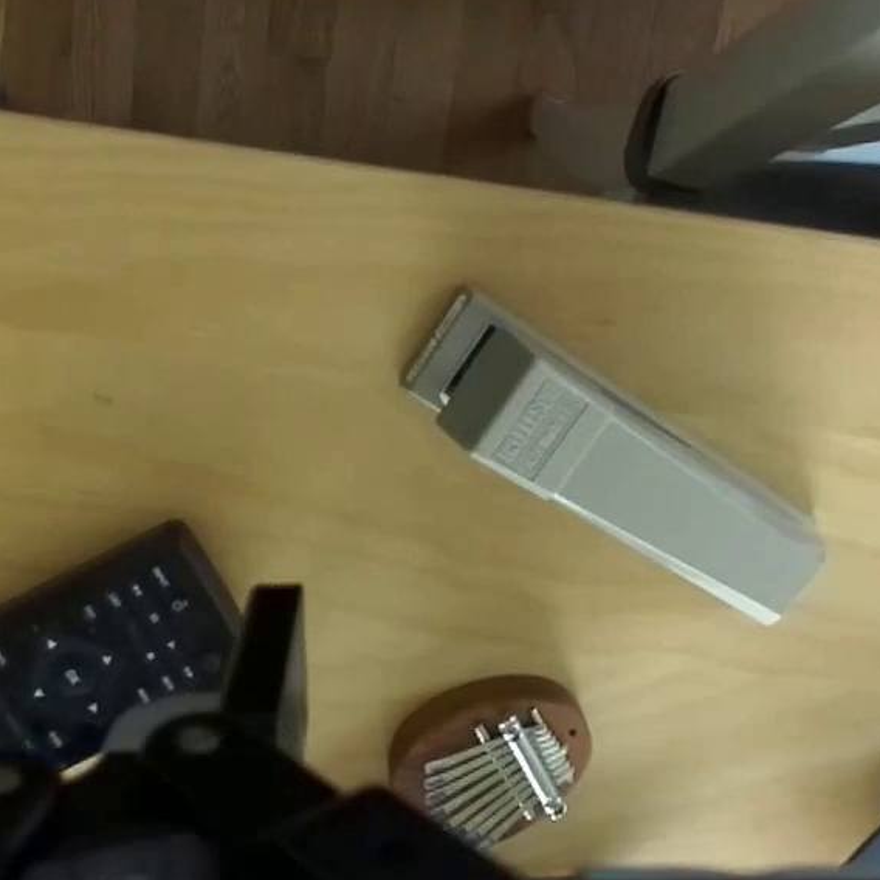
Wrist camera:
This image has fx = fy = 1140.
**Question:** If I'm looking through this camera, how far away is the black remote near (5, 702)? Roughly is fine.
**Answer:** 351mm

**Question:** how long is the thing, the stapler near (648, 467)
Roughly is fine.
**Answer:** 136mm

**Question:** closer to camera: the chair near (797, 104) or the small brown thumb piano near (496, 763)?
**Answer:** the small brown thumb piano

**Question:** What's the depth of the stapler near (648, 467) in this frame? Roughly is fine.
**Answer:** 315mm

**Question:** How broad is the stapler near (648, 467)? Roughly is fine.
**Answer:** 35mm

